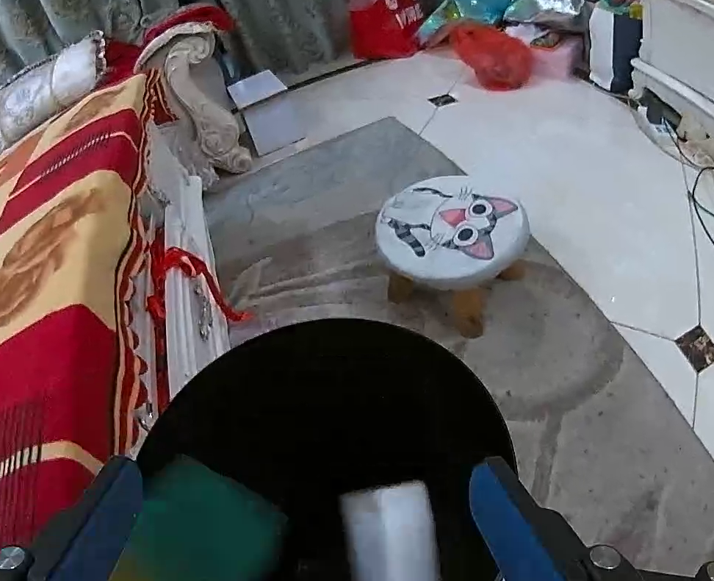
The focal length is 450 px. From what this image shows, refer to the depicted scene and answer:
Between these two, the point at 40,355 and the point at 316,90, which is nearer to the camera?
the point at 40,355

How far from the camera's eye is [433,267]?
71.0cm

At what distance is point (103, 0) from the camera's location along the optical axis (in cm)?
133.4

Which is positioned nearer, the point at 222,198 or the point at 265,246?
the point at 265,246

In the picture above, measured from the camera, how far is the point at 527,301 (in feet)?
2.718

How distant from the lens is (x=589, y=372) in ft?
2.302

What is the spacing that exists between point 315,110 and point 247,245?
75.7 centimetres

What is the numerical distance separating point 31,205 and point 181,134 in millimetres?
761

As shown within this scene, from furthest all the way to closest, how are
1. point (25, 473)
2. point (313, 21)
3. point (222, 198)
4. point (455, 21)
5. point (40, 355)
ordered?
point (313, 21) → point (455, 21) → point (222, 198) → point (40, 355) → point (25, 473)

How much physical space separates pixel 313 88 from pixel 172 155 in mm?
945

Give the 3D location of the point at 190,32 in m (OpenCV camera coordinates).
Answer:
(-0.428, -0.728, 1.049)

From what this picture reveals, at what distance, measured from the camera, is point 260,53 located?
1.887m

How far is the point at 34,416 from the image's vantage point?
0.241 m

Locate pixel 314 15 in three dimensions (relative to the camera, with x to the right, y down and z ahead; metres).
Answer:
(-0.154, -1.272, 1.813)

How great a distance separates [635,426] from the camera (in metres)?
0.616

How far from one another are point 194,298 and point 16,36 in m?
1.640

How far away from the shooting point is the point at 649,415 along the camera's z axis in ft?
2.039
